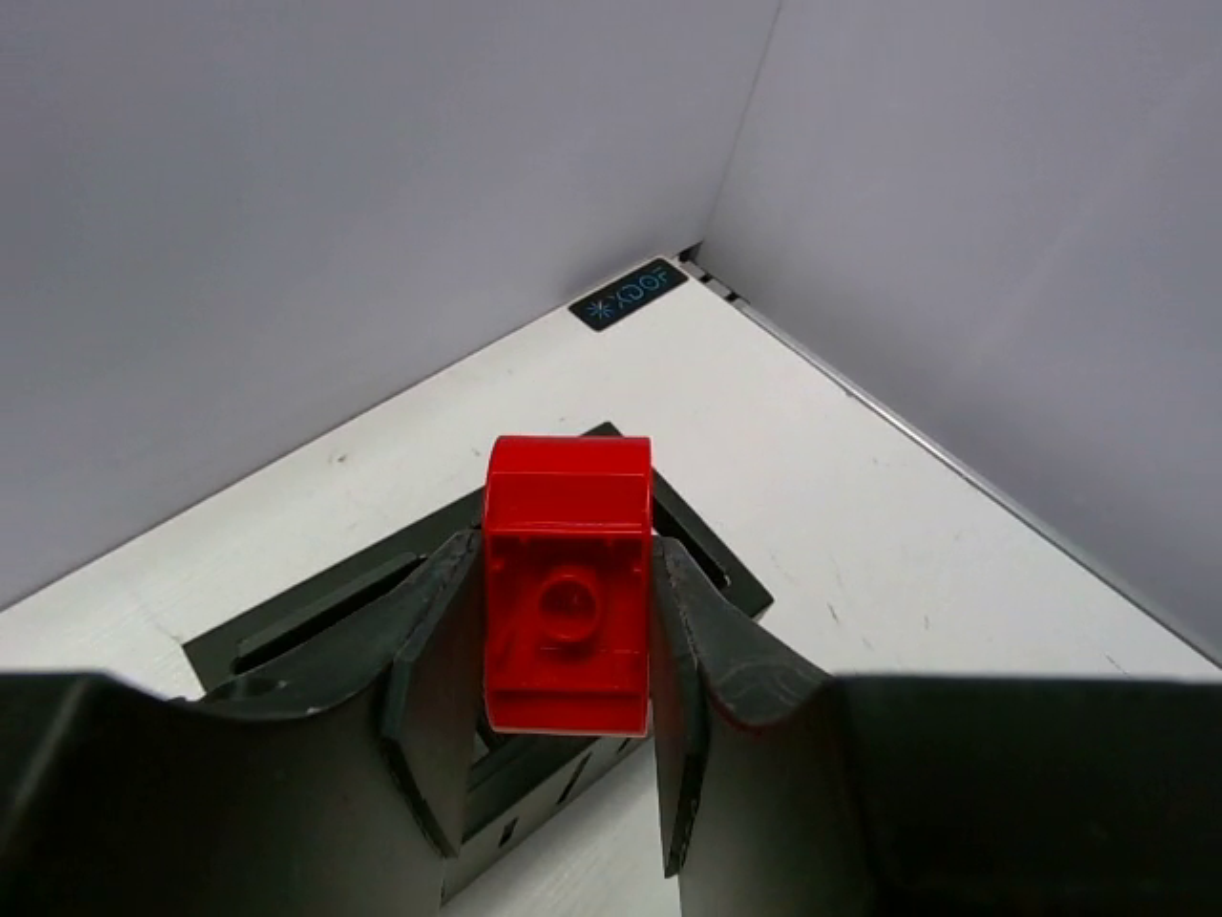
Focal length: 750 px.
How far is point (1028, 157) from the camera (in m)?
0.46
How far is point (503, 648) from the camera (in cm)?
13.7
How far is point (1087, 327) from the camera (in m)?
0.48
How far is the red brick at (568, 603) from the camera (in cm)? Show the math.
Actual size ≈ 5.5 cm
Endpoints: (568, 438), (568, 732)
Size in pixels = 732 - 438 = 294 px
Depth = focal length * actual size / size in pixels = 750 * 5.5 / 294 = 14.0 cm
